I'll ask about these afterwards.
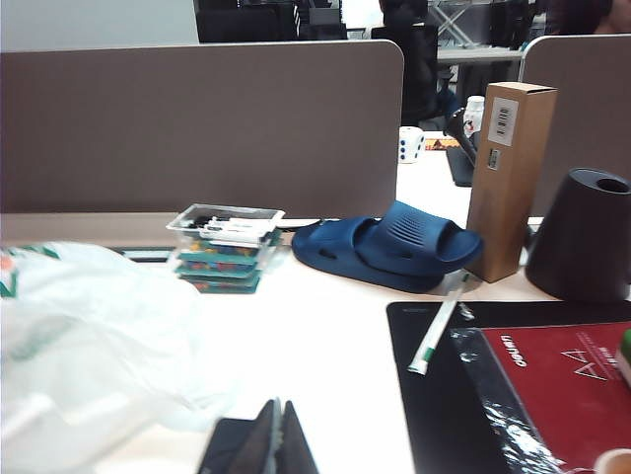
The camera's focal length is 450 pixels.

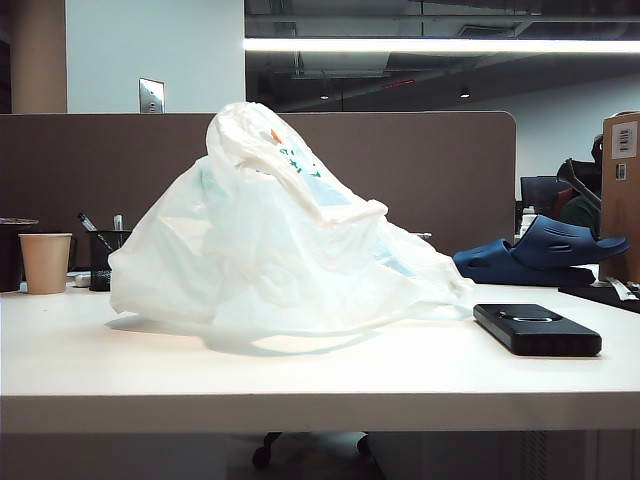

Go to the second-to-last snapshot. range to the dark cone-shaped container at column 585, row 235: 62.6 cm
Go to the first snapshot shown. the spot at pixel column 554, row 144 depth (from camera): 79.2 cm
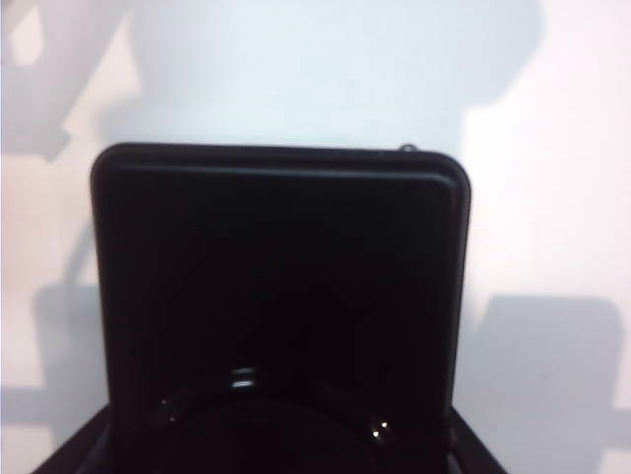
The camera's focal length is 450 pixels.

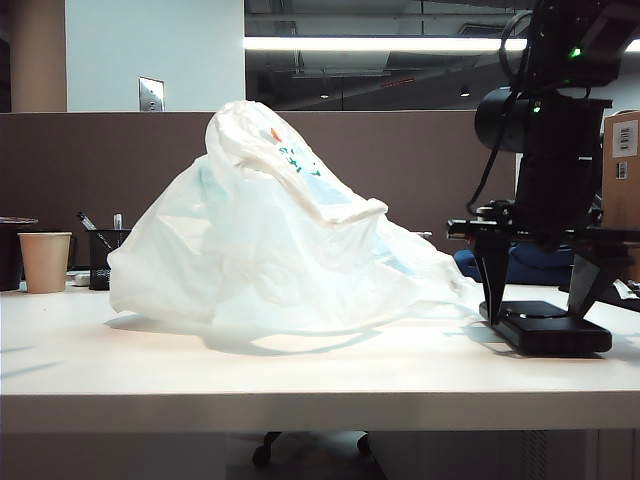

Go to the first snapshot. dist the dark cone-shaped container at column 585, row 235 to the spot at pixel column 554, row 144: 23.4 cm
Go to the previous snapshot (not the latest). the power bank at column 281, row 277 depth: 8.4 cm
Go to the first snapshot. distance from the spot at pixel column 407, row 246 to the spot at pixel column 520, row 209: 17.8 cm
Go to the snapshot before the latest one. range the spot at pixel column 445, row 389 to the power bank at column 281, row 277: 3.8 cm
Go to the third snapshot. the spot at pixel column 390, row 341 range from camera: 8.5 cm
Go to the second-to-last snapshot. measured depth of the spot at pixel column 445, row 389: 8.7 cm
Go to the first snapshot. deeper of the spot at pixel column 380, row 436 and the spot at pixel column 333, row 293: The spot at pixel column 333, row 293
